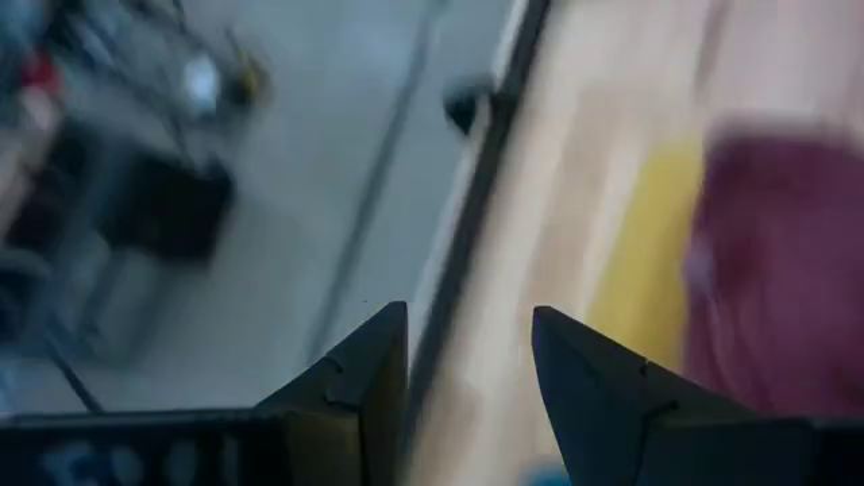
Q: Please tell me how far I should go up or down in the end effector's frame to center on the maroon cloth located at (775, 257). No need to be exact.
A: Go 32 millimetres down.
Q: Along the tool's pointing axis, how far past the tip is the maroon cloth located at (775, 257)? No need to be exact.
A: The maroon cloth is 129 millimetres ahead.
